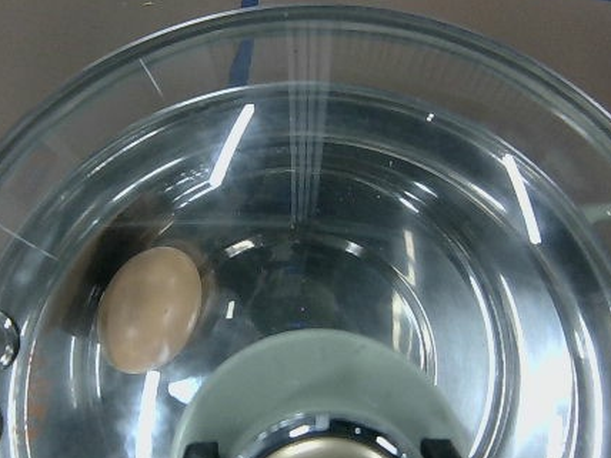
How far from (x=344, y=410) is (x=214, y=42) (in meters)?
0.11

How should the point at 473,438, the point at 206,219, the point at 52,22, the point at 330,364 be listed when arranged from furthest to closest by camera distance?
the point at 52,22
the point at 473,438
the point at 206,219
the point at 330,364

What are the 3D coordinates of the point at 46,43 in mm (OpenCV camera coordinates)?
(-136, -98, 342)

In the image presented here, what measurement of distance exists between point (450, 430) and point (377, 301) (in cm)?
13.0

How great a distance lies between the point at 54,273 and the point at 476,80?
147mm

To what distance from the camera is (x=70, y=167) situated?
8.07 inches

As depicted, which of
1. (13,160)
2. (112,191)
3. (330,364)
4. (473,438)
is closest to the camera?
(330,364)

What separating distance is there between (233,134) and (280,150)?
1.8 cm

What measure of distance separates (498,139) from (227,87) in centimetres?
8.6

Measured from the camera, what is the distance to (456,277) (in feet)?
0.89

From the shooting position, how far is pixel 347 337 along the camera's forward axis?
162 millimetres

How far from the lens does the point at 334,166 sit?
0.23 metres

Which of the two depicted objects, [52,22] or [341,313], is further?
[52,22]

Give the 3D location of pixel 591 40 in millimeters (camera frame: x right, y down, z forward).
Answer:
(150, -99, 354)

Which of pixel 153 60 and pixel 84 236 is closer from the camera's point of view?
pixel 153 60

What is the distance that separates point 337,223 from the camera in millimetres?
265

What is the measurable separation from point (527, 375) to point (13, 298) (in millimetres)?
186

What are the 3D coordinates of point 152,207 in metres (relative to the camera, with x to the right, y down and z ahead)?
(-0.055, -0.008, 0.232)

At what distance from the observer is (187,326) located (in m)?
0.26

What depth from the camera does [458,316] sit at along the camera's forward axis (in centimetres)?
27.8

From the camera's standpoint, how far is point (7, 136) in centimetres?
18.8

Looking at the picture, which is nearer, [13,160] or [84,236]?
[13,160]

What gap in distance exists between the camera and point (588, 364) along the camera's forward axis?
8.79 inches
